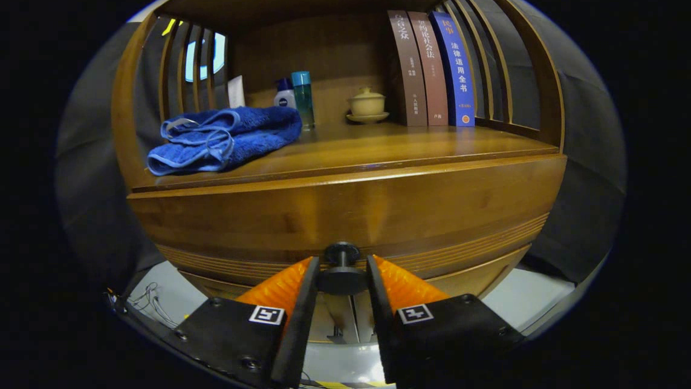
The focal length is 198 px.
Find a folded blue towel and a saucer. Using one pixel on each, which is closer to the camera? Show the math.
Folded blue towel: at (224, 138), depth ≈ 16.8 cm
Saucer: at (368, 119), depth ≈ 36.6 cm
Comparison: 16.8 < 36.6
Answer: folded blue towel
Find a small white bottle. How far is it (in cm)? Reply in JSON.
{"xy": [284, 96], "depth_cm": 37.8}
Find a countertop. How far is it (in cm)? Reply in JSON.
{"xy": [410, 144], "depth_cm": 17.7}
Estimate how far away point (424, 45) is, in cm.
23.8
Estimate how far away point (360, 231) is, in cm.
13.3
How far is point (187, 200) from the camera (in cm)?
12.7
